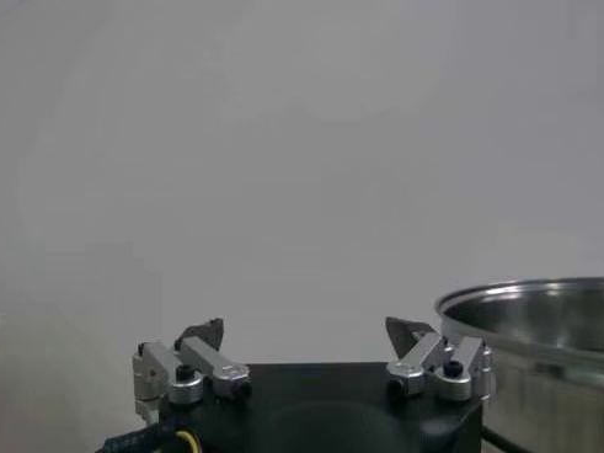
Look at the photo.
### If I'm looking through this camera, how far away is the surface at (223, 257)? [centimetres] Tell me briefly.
62.8 cm or so.

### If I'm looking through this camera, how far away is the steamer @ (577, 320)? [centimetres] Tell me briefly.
43.0 cm or so.

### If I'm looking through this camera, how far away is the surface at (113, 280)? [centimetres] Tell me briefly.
62.7 cm or so.

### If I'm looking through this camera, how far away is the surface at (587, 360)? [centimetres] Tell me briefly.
21.5 cm or so.

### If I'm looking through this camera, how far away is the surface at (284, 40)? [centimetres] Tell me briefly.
62.9 cm or so.

